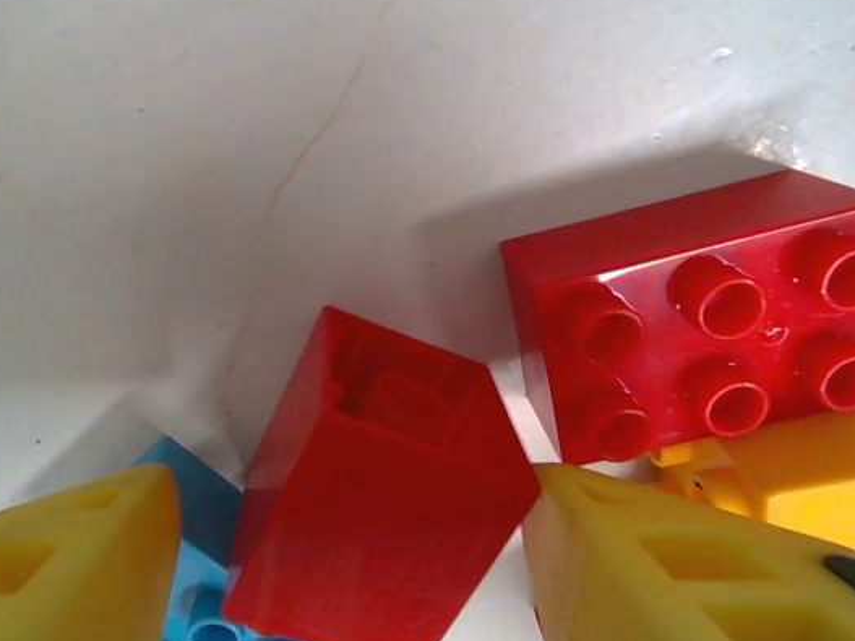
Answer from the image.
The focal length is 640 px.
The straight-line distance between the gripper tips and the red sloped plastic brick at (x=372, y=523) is 10 millimeters.
